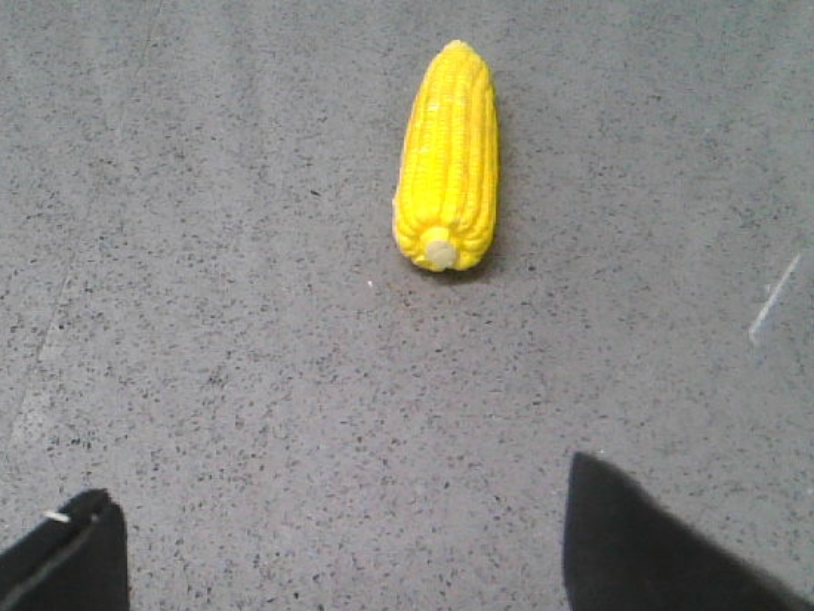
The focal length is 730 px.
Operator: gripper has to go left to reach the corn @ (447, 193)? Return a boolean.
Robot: false
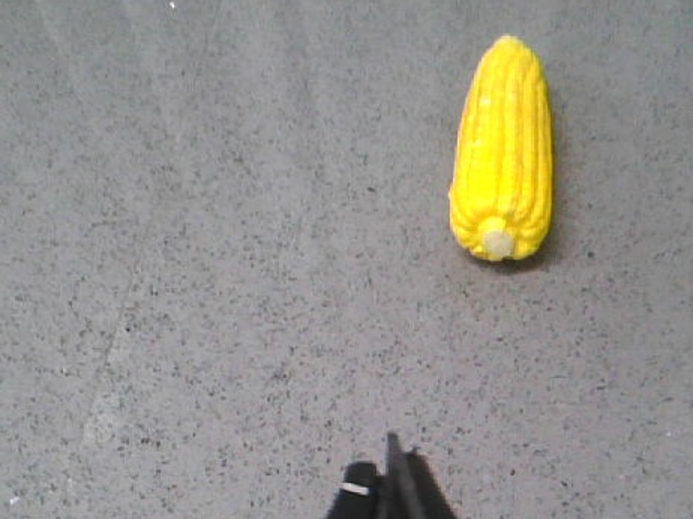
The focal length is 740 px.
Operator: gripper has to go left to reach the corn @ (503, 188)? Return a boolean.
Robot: false
